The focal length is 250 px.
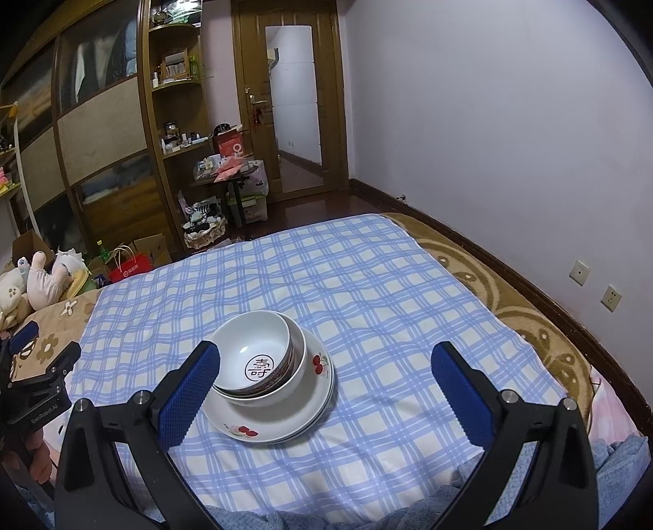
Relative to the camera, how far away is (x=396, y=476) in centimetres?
20.4

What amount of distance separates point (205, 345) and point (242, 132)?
2.086m

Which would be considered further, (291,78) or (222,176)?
(291,78)

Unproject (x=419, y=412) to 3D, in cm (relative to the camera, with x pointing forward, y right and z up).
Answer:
(26.5, 11.9, -18.0)

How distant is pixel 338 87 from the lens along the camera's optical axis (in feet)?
5.923

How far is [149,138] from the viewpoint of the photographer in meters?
1.028

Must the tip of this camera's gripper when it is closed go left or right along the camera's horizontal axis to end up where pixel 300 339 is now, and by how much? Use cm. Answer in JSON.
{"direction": "left", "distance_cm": 3.1}

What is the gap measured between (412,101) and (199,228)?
61.28 inches

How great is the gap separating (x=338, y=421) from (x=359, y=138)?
7.354 ft

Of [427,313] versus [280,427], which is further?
[427,313]

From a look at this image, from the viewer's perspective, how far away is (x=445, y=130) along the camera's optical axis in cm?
115.3

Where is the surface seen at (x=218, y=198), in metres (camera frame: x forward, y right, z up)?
(1.642, -0.770, 0.517)

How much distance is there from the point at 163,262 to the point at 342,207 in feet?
4.723

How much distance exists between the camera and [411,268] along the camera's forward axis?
19.67 inches

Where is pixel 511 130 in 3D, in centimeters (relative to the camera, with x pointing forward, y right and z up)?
(78.1, 85.1, 64.0)

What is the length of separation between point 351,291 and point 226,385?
279mm

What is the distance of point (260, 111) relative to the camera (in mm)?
1701

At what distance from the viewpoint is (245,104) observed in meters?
1.621

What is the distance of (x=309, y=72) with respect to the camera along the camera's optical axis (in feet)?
5.508

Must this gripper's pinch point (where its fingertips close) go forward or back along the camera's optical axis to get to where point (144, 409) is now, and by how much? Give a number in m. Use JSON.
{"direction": "back", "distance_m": 0.075}

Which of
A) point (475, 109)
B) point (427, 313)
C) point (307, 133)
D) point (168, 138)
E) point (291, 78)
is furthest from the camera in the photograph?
point (307, 133)

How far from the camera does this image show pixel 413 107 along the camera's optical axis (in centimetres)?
130.5

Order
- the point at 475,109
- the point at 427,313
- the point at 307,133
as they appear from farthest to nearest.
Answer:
the point at 307,133 > the point at 475,109 > the point at 427,313

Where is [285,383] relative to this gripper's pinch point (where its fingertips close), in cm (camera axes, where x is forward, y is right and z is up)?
(12.9, -4.5, -9.0)

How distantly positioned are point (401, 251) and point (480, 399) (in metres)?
0.517

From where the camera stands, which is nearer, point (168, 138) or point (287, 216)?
point (168, 138)

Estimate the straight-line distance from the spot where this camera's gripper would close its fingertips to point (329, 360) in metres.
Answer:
0.212
